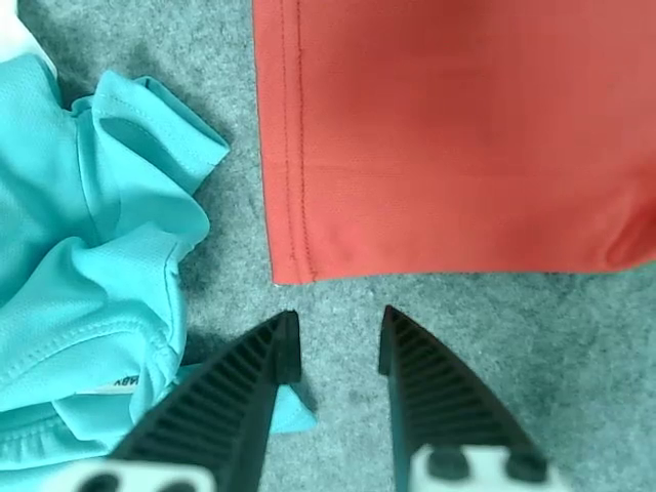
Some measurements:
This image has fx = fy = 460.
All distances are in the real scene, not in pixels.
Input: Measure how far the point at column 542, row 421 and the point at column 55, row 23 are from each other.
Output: 29.2 centimeters
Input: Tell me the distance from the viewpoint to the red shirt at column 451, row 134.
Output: 20.2 centimeters
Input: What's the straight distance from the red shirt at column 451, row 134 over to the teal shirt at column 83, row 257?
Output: 16.0 centimeters
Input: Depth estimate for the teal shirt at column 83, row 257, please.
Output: 18.1 centimeters
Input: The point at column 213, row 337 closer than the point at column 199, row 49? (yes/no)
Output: no
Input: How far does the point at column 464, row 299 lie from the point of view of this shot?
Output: 21.9 centimeters
